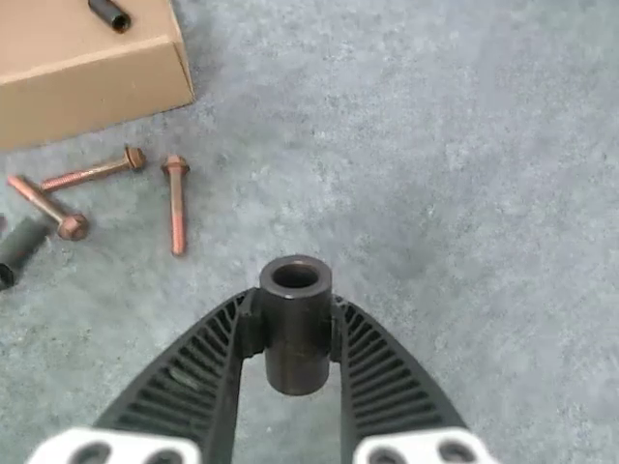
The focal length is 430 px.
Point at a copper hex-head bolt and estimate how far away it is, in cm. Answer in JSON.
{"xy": [175, 168], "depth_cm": 32.0}
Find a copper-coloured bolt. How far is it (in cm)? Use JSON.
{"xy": [133, 159], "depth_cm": 31.9}
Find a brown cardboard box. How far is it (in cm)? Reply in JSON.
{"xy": [75, 76], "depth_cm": 28.9}
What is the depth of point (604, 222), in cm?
33.5
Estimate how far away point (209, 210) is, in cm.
32.3
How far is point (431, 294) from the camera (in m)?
0.310
